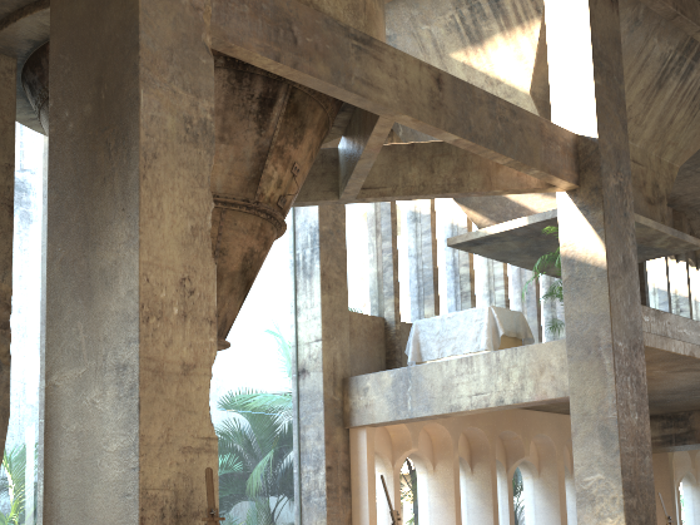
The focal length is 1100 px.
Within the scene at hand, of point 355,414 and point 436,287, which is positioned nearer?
point 355,414

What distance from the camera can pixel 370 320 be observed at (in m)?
16.5

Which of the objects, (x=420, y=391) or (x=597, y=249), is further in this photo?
(x=420, y=391)

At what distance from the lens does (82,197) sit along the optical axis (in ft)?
24.8

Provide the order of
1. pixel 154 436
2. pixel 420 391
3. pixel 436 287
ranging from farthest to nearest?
pixel 436 287
pixel 420 391
pixel 154 436

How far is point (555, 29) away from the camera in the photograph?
13643 millimetres

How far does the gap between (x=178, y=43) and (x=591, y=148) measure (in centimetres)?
668

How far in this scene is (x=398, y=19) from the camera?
53.5ft

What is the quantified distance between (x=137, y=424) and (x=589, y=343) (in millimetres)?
7059

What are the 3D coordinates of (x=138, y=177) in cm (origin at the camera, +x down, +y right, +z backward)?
(-53, -135, -712)

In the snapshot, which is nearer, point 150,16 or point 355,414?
point 150,16

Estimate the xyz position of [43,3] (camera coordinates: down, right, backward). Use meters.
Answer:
(-2.25, -2.68, -9.96)

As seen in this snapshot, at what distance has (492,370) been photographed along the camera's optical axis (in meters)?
13.9

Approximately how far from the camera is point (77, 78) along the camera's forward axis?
7832 mm

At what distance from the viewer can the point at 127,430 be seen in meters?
6.78

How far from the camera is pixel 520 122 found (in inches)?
483

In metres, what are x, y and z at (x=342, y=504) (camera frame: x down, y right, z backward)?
(3.38, -0.11, -15.14)

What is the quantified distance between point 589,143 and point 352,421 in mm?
5135

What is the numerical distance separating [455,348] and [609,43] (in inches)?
176

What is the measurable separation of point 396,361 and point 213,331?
9341 mm

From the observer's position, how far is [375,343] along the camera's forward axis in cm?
1648

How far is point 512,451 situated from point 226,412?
131 feet

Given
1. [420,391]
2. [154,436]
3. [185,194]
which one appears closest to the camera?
[154,436]
